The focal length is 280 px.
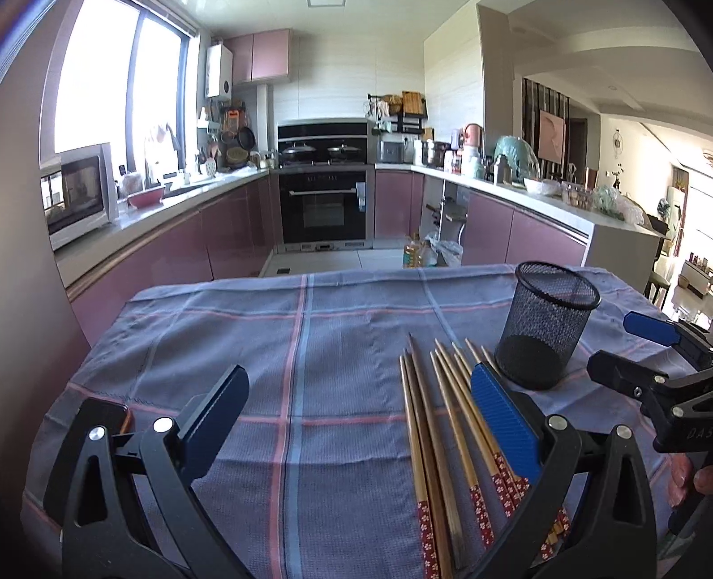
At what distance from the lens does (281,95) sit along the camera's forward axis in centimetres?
219.9

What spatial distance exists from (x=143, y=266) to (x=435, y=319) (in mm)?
714

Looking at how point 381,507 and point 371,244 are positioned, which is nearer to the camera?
point 381,507

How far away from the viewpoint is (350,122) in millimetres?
2329

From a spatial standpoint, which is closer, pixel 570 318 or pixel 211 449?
pixel 211 449

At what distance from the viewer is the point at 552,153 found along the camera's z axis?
2631 mm

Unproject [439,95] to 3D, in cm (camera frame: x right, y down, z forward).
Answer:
(76.8, -179.9, 200.9)

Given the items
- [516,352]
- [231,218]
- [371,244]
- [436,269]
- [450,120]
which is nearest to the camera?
[516,352]

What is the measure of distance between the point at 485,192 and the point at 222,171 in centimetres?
212.3

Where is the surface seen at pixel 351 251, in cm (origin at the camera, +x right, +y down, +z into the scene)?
(-4.7, -34.3, 249.7)

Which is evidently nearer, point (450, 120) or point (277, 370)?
point (277, 370)

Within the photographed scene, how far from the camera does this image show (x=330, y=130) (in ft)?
7.661

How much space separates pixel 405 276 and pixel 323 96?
107.16 inches

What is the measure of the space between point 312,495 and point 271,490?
26 mm

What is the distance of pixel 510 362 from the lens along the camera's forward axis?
0.212 m

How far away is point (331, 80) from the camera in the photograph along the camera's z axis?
2186 mm

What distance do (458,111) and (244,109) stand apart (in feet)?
6.629

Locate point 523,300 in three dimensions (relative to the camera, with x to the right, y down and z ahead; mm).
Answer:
(137, 9, 197)

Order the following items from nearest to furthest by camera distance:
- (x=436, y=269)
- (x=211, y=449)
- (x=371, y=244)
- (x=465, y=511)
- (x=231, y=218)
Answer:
(x=211, y=449) < (x=465, y=511) < (x=436, y=269) < (x=231, y=218) < (x=371, y=244)

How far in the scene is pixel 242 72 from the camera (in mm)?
1813

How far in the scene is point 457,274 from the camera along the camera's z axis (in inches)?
14.85

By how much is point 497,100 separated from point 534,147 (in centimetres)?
193.6

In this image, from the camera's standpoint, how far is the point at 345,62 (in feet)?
6.855
